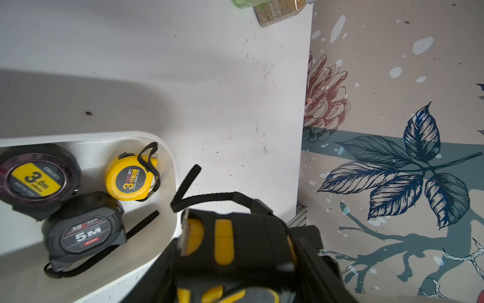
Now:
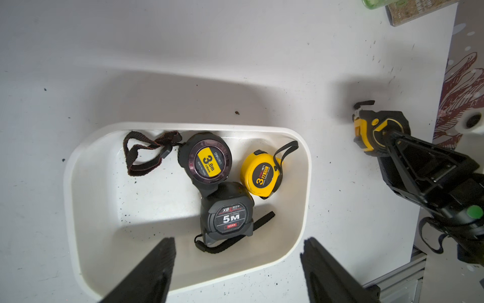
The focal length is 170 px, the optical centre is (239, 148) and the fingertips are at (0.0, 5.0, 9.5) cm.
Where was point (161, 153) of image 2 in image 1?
out of view
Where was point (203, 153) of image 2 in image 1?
[23, 171]
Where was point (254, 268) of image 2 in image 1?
[130, 272]
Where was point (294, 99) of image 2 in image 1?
[167, 95]
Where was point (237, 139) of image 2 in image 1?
[93, 143]
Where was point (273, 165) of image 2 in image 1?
[143, 166]
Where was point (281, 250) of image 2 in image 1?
[160, 247]
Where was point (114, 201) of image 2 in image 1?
out of view
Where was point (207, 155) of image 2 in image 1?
[30, 172]
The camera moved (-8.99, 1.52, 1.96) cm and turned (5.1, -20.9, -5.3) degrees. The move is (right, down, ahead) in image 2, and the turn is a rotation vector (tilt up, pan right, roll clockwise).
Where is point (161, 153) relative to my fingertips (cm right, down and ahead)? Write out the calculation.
Match in image 1: out of view, so can't triangulate
Depth by eye ≈ 19.9 cm
Right of the camera = (x − centre x) × depth / focal length = (161 − 239) × 19.9 / 170 = -9.1 cm
Down from the camera = (y − centre y) × depth / focal length = (153 − 148) × 19.9 / 170 = 0.6 cm
From the fingertips = (right, down, depth) − fingertips = (-9.1, 0.6, 19.9) − (0.0, 5.0, 9.5) = (-9.1, -4.4, 10.4) cm
Would the fingertips close on that exact spot? no
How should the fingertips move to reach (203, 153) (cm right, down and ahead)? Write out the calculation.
Match in image 1: (23, 171)
Lens distortion: small
Corrected for the turn = (23, 171) rotated by (-5.1, 20.9, 5.3) degrees = (135, 166)
Parallax in x = 135 − 203 = -68 px
Pixels from centre = 135 − 239 = -104 px
Depth = (focal length × move right − pixels from centre × move ahead) / parallax = (170 × (-8.99) − (-104) × 1.96) / (-68) = (-1528.3 − (-203.84)) / (-68) = -1324.46 / (-68) = 19.5 cm
Right of the camera = (x − centre x) × depth / focal length = (203 − 239) × 19.5 / 170 = -4.1 cm
Down from the camera = (y − centre y) × depth / focal length = (153 − 148) × 19.5 / 170 = 0.6 cm
From the fingertips = (right, down, depth) − fingertips = (-4.1, 0.6, 19.5) − (0.0, 5.0, 9.5) = (-4.1, -4.4, 10.0) cm
Would the fingertips close on that exact spot? no
